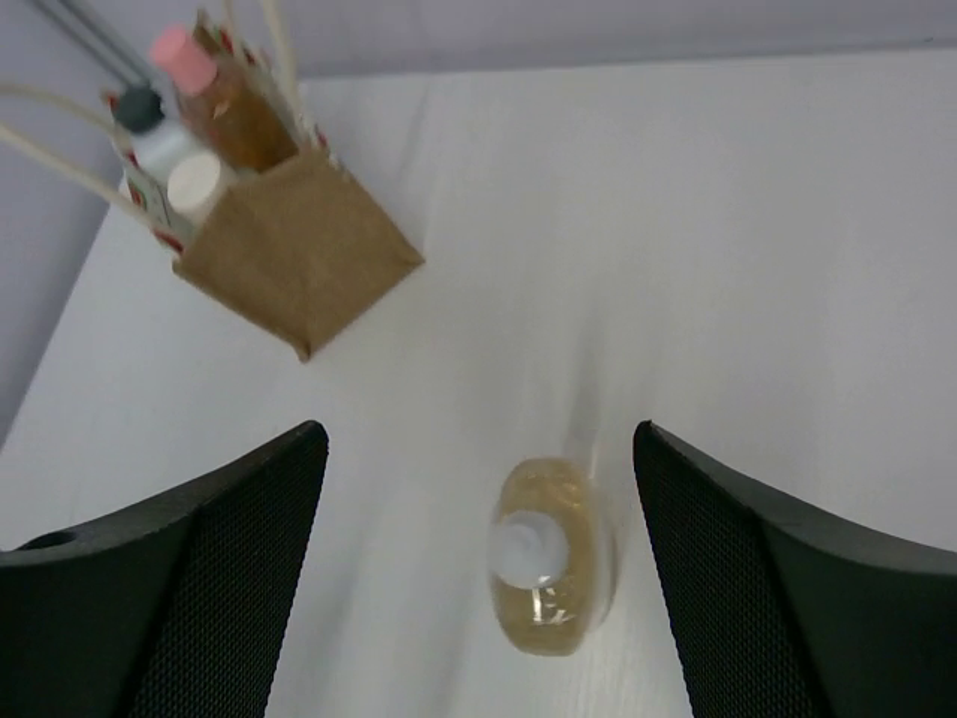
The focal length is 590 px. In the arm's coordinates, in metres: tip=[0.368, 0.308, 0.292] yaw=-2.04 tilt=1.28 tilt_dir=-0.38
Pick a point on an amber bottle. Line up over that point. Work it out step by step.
Amber bottle: pixel (549, 558)
Where the gripper would land: (567, 500)
Offset right in the picture: about -0.004 m
Offset up in the picture: about -0.026 m
Picture right, in the arm's axes = (cos(yaw), sin(yaw)) = (cos(-2.04), sin(-2.04)) = (-0.452, -0.892)
Picture up, in the arm's axes = (-sin(yaw), cos(yaw)) = (0.892, -0.452)
Move = offset right * picture right + offset up * picture up = -0.004 * (-0.452, -0.892) + (-0.026) * (0.892, -0.452) = (-0.021, 0.015) m
Target = tip + move = (0.368, 0.308) + (-0.021, 0.015) = (0.347, 0.323) m
Length of the move = sqrt((-0.021)^2 + 0.015^2) = 0.026 m
Lined up before moving (within 0.02 m)? 0.026 >= 0.02, so no
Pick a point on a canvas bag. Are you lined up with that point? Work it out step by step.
Canvas bag: pixel (293, 249)
Where the gripper would land: (567, 500)
Offset right in the picture: about -0.202 m
Offset up in the picture: about 0.200 m
Picture right, in the arm's axes = (cos(yaw), sin(yaw)) = (cos(-2.04), sin(-2.04)) = (-0.452, -0.892)
Picture up, in the arm's axes = (-sin(yaw), cos(yaw)) = (0.892, -0.452)
Move = offset right * picture right + offset up * picture up = -0.202 * (-0.452, -0.892) + 0.200 * (0.892, -0.452) = (0.270, 0.090) m
Target = tip + move = (0.368, 0.308) + (0.270, 0.090) = (0.638, 0.398) m
Length of the move = sqrt(0.270^2 + 0.090^2) = 0.285 m
Lined up (within 0.02 m)? 0.285 >= 0.02, so no
